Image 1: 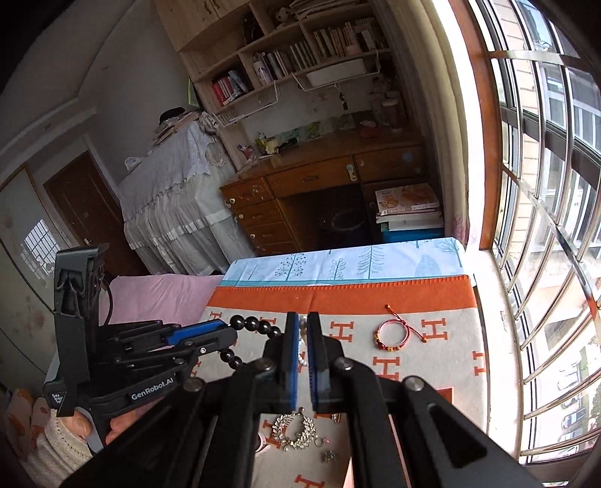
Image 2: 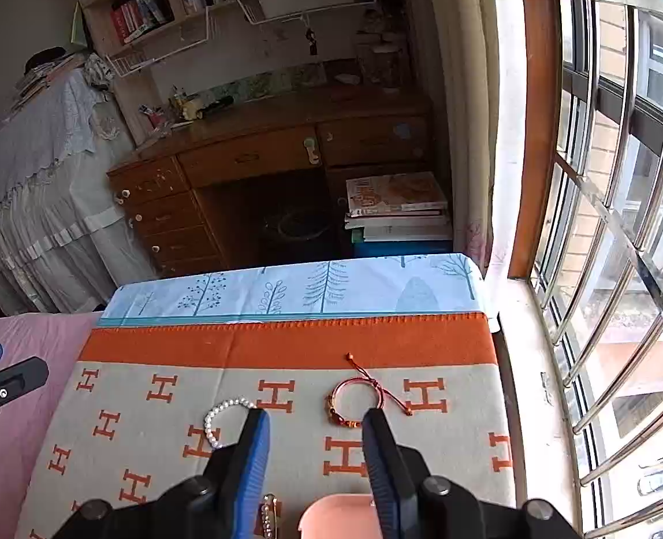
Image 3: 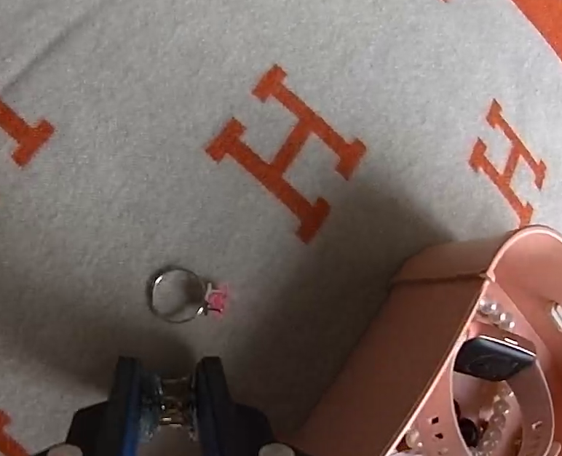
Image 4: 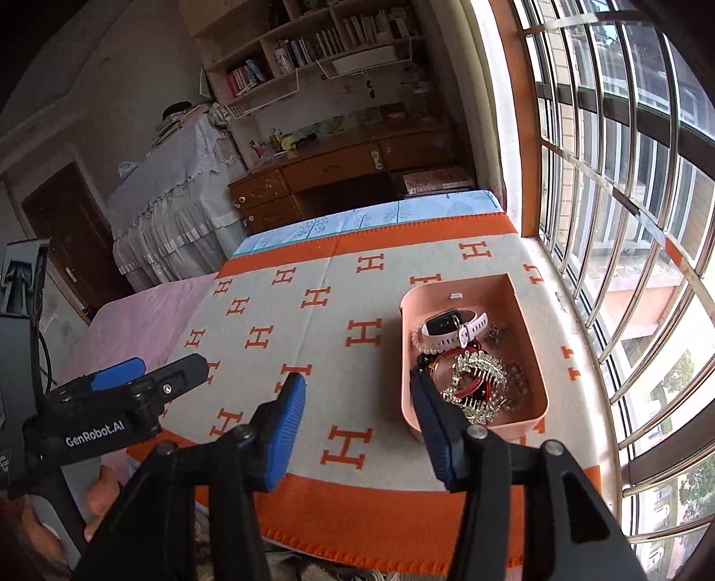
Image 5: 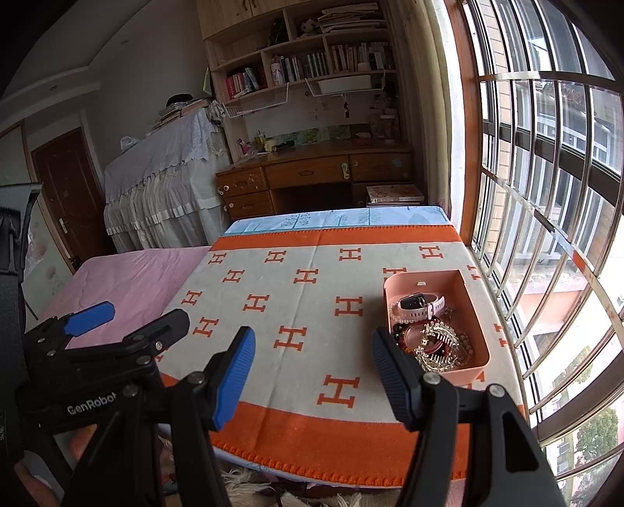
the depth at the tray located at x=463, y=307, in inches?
12.3 inches

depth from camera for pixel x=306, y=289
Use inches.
17.6 inches

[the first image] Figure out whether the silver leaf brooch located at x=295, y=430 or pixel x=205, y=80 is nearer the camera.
the silver leaf brooch located at x=295, y=430

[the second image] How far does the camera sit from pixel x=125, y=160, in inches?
47.5 inches

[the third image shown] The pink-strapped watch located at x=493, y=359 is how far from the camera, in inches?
5.7 inches

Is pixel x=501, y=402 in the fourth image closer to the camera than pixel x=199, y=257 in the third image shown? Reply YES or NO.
NO

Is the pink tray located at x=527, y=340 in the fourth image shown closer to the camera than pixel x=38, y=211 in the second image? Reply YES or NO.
YES

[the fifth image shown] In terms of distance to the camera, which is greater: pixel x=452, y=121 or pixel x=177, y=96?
pixel x=177, y=96

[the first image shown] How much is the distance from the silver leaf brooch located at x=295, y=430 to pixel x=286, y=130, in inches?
66.6 inches

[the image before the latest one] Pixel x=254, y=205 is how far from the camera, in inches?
53.1 inches

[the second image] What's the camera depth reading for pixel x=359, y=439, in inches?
13.3 inches

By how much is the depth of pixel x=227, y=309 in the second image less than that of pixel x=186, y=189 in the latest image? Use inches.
33.1 inches

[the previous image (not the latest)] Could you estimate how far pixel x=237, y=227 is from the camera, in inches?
58.3 inches

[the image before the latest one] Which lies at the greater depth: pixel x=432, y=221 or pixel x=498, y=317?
pixel x=432, y=221

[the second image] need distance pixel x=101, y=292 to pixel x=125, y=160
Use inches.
26.9 inches

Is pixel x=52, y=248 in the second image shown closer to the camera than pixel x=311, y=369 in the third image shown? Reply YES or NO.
NO

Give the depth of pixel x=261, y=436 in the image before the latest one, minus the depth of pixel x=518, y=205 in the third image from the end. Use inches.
-4.5 inches

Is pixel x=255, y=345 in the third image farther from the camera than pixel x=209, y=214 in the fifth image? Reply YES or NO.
NO

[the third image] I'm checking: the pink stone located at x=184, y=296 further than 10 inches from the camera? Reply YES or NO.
NO

